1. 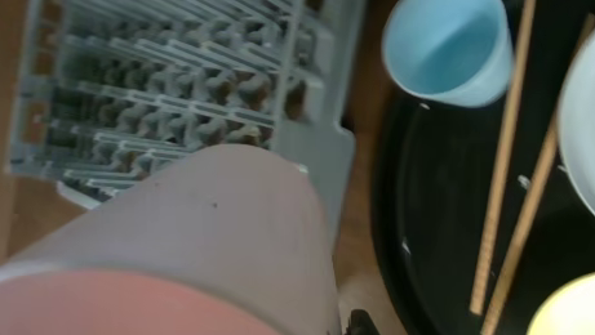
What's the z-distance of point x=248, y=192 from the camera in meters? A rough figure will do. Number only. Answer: 0.10
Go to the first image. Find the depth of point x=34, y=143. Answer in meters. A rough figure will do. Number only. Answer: 0.61
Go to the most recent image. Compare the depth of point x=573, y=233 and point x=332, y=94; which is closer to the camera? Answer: point x=573, y=233
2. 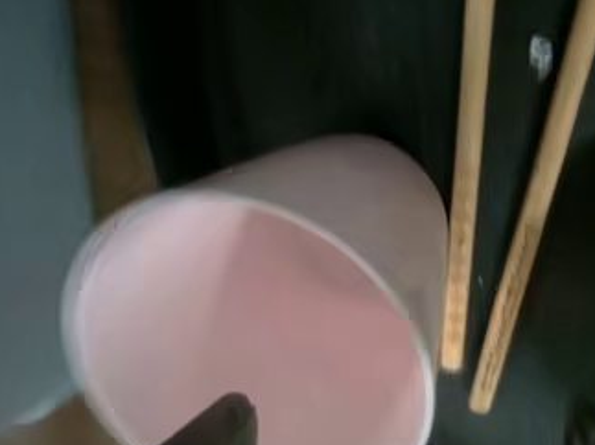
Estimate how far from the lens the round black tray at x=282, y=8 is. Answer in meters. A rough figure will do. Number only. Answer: 0.18
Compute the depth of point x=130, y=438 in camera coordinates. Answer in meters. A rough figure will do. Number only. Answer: 0.14
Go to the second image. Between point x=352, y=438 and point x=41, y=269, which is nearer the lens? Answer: point x=352, y=438
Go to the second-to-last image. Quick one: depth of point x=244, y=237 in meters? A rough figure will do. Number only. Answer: 0.08
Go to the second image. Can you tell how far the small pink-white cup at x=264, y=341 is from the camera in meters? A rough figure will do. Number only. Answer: 0.16
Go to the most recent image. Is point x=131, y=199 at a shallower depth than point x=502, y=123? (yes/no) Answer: No.
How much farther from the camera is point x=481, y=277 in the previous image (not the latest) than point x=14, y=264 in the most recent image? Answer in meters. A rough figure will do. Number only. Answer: 0.09
